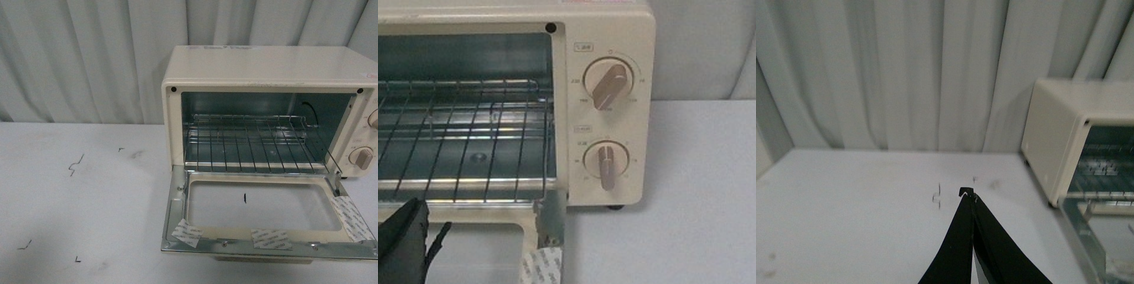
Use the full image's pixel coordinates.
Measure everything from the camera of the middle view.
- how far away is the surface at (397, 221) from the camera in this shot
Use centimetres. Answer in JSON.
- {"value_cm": 9.2}
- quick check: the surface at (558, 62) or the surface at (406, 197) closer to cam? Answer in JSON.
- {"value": "surface at (558, 62)"}
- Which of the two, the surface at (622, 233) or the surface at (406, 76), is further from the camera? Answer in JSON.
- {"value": "surface at (406, 76)"}
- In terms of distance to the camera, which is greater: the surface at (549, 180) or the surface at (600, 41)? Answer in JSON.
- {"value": "surface at (549, 180)"}
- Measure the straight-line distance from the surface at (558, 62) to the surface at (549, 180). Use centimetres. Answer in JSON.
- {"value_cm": 11.2}
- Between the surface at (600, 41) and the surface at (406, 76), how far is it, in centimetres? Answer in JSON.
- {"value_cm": 28.8}
